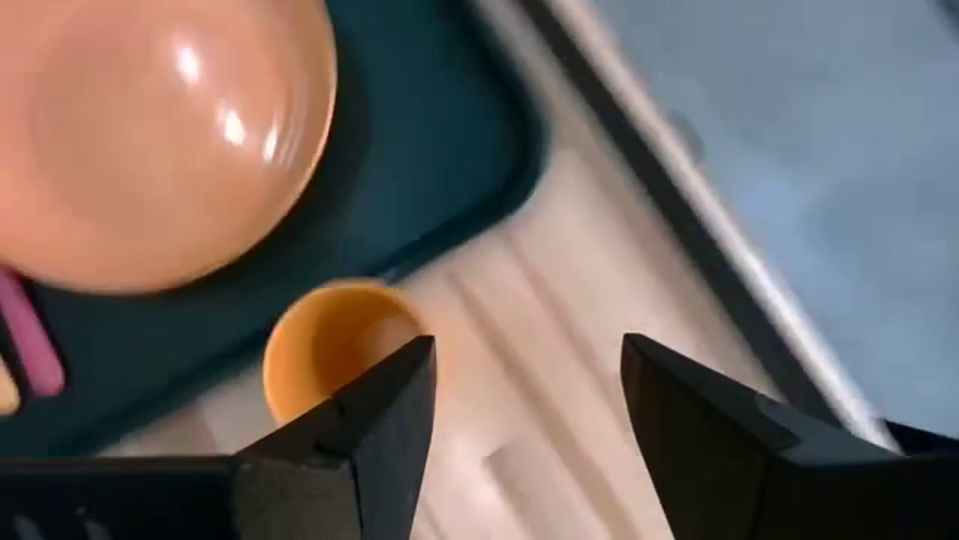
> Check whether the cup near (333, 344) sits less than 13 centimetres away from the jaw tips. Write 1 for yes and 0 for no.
0
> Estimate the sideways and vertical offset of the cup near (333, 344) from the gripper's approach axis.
left: 10.7 centimetres and down: 9.3 centimetres
